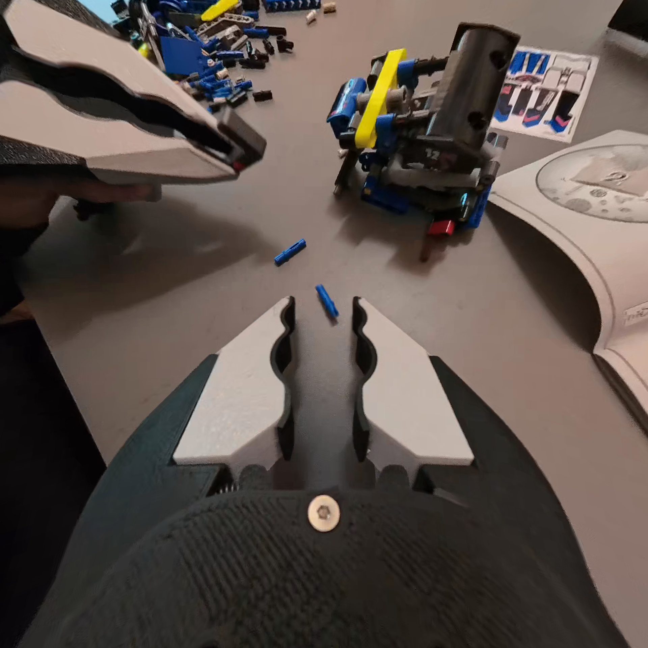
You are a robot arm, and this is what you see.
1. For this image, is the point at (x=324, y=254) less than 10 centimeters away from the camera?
nope
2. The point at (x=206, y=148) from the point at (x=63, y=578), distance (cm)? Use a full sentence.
The actual distance between the point at (x=206, y=148) and the point at (x=63, y=578) is close to 17.1 centimeters.
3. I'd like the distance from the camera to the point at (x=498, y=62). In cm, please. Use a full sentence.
The point at (x=498, y=62) is at a depth of 12.2 centimeters.
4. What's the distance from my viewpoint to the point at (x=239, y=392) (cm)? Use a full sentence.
The point at (x=239, y=392) has a depth from the camera of 7.9 centimeters.
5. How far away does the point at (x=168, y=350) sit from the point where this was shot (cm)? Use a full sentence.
The z-distance from the camera to the point at (x=168, y=350) is 17.5 centimeters.
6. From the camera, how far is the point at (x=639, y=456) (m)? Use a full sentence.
From where the picture was taken, the point at (x=639, y=456) is about 0.128 meters away.
